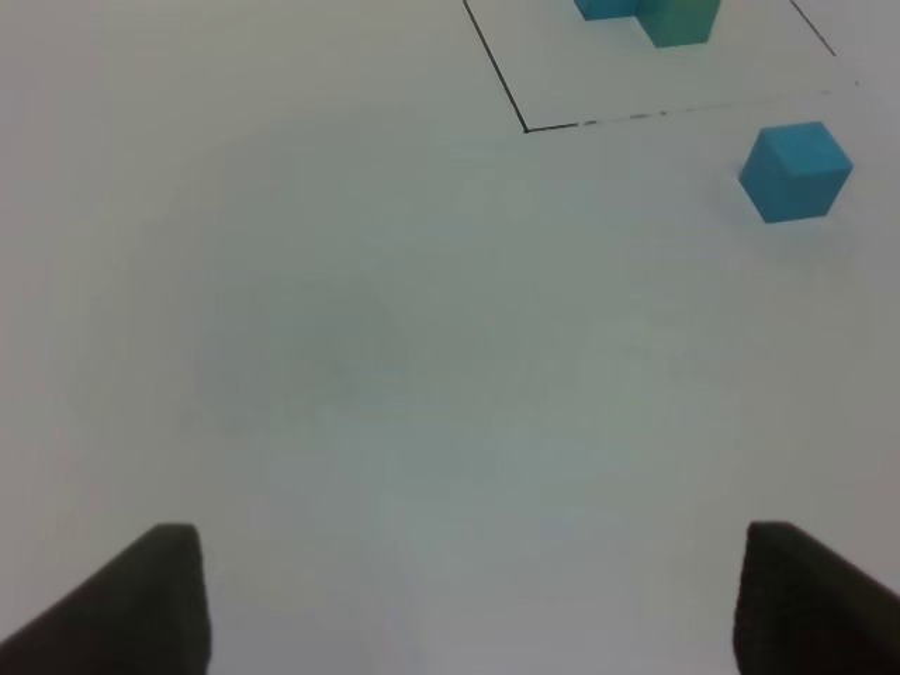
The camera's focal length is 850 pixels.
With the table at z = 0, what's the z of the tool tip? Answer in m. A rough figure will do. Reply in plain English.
The tips are 0.22 m up.
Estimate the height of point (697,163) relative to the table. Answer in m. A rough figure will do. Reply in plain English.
Its height is 0.00 m.
